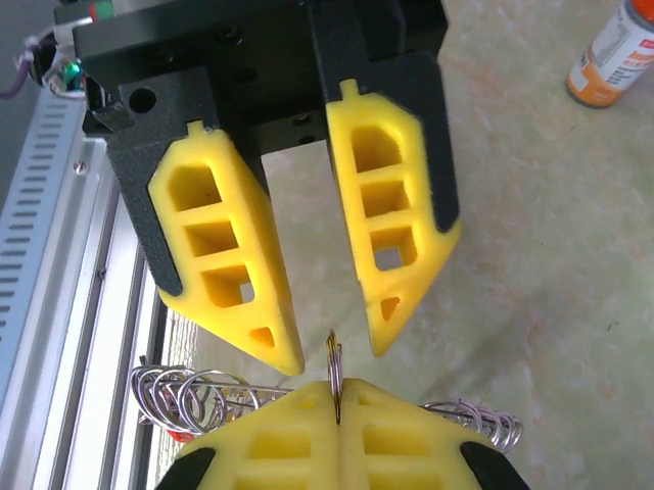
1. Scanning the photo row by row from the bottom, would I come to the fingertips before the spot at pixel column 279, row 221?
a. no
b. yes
b
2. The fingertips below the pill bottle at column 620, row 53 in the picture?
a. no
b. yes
b
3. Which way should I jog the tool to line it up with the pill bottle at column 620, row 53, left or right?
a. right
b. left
a
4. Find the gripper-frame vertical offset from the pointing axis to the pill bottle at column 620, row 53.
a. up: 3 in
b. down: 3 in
a
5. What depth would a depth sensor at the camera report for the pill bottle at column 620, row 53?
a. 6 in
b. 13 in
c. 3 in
b
